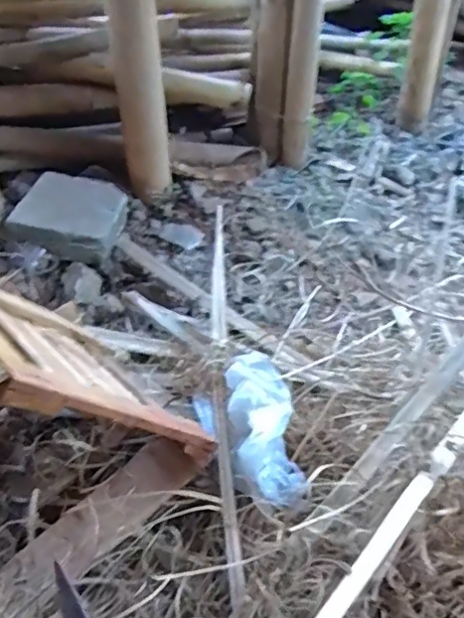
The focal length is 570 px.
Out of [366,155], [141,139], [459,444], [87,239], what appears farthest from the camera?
[366,155]

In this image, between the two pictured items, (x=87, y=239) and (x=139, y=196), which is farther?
(x=139, y=196)

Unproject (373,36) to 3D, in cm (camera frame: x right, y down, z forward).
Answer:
(45.0, -87.0, 181.2)

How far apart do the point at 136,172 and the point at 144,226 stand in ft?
0.440

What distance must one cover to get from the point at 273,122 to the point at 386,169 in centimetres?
32.5

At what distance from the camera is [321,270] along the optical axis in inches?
46.92

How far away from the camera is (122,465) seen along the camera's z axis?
779mm

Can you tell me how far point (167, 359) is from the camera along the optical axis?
95.5 cm

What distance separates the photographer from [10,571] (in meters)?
0.683

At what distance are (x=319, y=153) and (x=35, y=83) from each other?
2.428ft

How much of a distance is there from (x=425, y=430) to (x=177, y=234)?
0.713m

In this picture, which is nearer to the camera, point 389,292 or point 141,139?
point 389,292

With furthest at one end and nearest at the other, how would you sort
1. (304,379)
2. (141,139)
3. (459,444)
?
1. (141,139)
2. (304,379)
3. (459,444)

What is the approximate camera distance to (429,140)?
160.9 cm

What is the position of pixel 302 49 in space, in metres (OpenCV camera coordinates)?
(0.168, -0.619, 1.352)

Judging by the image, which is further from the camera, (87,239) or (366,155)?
(366,155)

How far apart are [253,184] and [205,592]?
3.245 feet

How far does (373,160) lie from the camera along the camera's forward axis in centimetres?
151.9

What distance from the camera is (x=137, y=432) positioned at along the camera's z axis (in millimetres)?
842

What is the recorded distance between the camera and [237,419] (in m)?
0.807

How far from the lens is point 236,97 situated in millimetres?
1358

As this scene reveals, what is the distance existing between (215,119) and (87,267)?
69.0 centimetres

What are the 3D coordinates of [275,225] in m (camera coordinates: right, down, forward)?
(0.100, -0.191, 1.292)
